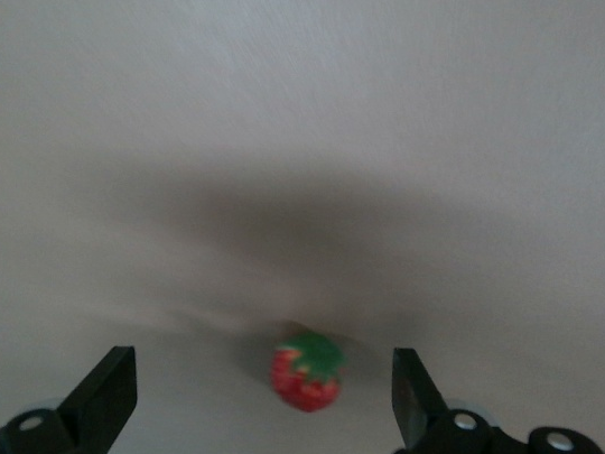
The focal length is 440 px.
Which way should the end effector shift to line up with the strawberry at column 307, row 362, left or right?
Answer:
right
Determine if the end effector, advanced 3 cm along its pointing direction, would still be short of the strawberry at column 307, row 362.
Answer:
no
